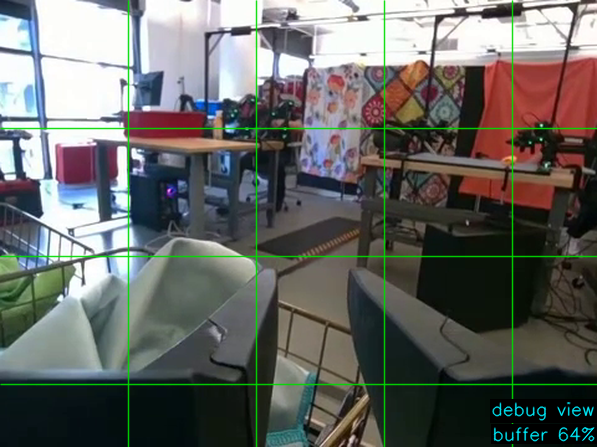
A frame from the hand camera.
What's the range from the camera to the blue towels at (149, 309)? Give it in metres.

0.27

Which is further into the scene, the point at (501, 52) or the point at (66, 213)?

point at (501, 52)

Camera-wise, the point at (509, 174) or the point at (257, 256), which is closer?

point at (509, 174)

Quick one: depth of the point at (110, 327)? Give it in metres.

0.24

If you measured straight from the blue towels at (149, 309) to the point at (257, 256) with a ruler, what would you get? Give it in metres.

2.94

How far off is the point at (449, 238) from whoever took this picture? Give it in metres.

2.03

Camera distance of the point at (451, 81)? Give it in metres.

4.67

